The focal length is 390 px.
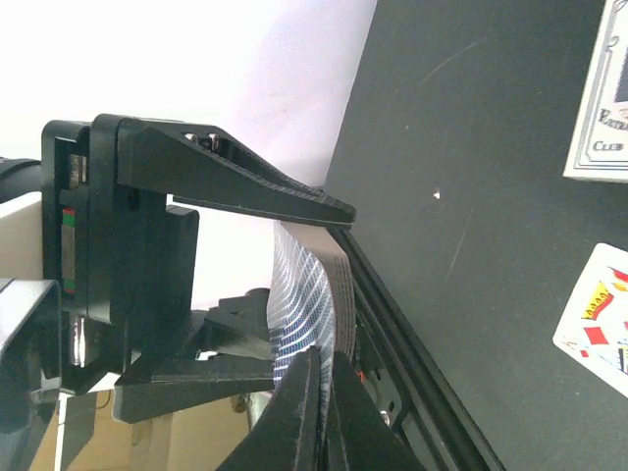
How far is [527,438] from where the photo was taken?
224 mm

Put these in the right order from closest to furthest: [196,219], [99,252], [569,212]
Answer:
[99,252] < [196,219] < [569,212]

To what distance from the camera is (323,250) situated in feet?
0.368

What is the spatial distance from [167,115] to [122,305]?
1.548 ft

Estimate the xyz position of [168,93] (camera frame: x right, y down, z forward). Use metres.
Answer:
(-0.196, -0.198, 0.528)

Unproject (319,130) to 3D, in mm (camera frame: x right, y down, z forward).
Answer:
(15, -169, 610)

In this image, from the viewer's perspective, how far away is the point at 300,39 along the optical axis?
0.532m

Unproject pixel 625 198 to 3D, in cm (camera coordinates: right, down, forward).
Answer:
(15.4, -1.9, 18.6)

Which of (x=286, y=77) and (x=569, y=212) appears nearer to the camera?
(x=569, y=212)

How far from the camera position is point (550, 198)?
8.81 inches

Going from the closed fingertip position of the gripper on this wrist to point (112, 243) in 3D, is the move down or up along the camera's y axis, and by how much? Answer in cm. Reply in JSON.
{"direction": "up", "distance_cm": 3.1}

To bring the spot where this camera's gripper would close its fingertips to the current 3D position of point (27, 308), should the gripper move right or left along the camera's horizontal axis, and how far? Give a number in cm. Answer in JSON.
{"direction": "left", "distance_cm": 7.3}

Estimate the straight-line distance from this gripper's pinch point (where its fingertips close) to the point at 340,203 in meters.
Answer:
0.065

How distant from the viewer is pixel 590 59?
0.209m

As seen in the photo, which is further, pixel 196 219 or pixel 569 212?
pixel 569 212

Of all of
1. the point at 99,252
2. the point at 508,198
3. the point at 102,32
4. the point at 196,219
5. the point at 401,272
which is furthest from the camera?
the point at 102,32

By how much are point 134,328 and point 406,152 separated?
0.301 metres

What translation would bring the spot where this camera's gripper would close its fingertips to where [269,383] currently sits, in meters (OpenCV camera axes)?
(-0.019, 0.024, 0.054)

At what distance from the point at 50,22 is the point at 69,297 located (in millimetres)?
483

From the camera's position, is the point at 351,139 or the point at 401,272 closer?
the point at 401,272

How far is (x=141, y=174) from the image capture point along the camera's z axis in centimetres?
11.9

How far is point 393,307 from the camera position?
36.7cm

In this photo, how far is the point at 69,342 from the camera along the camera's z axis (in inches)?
5.57

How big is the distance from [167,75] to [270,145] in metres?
0.175

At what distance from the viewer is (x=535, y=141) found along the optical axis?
9.31 inches

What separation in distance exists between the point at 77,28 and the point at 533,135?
1.701 ft

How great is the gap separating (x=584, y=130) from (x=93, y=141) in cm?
21.7
